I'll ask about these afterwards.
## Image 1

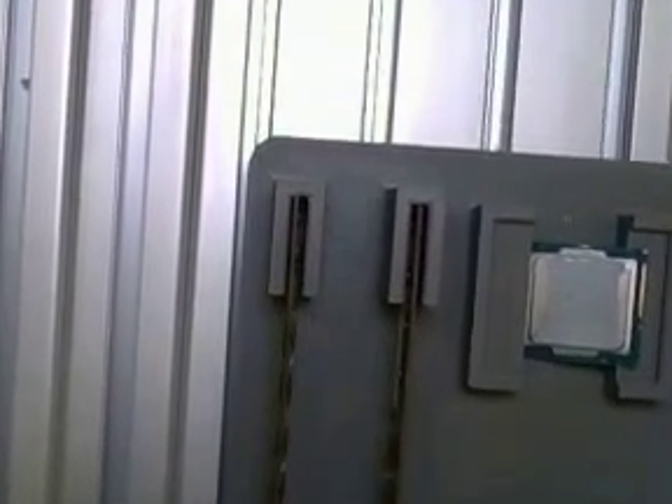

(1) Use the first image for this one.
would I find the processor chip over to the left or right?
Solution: right
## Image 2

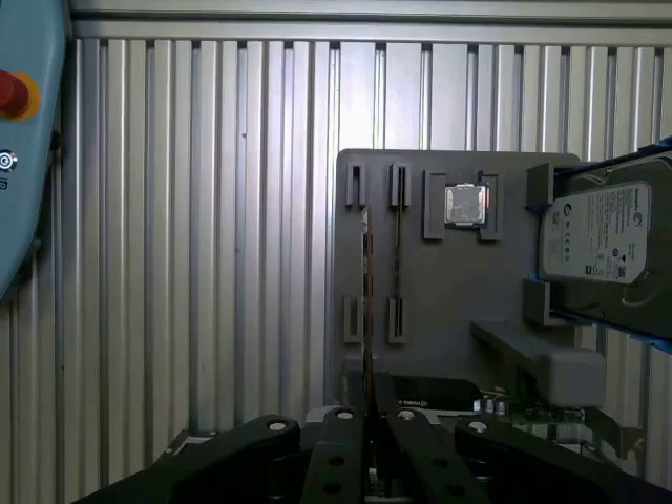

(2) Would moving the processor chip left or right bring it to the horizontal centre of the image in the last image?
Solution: left
